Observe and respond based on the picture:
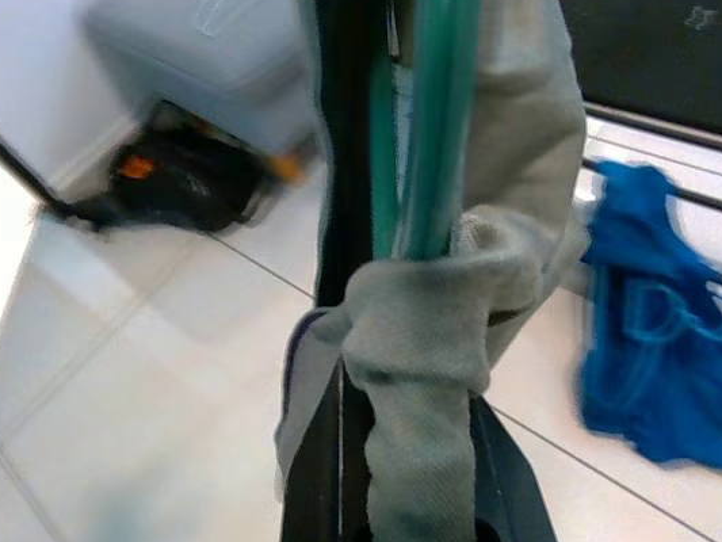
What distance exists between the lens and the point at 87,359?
105.3 centimetres

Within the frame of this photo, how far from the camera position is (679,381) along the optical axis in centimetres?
71.9

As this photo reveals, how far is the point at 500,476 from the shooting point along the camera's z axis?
7.0 cm

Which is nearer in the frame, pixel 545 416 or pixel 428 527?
pixel 428 527

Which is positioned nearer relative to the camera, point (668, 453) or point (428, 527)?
point (428, 527)

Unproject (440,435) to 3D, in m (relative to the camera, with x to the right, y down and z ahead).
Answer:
(0.009, 0.019, 0.063)

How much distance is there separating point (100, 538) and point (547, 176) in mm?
942

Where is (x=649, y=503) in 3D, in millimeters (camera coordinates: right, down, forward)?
(362, 292, 690)

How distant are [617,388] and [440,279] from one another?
77.4cm

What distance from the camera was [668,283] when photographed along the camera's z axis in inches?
28.73

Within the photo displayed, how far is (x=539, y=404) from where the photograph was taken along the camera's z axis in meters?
0.798

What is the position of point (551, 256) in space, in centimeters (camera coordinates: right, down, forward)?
(3.7, -0.3, 10.7)

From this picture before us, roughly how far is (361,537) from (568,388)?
0.808 metres

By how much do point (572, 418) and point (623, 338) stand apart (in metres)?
0.133

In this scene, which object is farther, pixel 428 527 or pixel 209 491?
pixel 209 491

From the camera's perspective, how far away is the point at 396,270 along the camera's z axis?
6.6cm

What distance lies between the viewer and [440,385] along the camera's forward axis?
0.212 ft

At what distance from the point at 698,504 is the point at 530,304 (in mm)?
765

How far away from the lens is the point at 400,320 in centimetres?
6.6

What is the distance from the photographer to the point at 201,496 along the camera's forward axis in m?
0.825

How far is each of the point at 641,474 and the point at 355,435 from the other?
0.774 meters
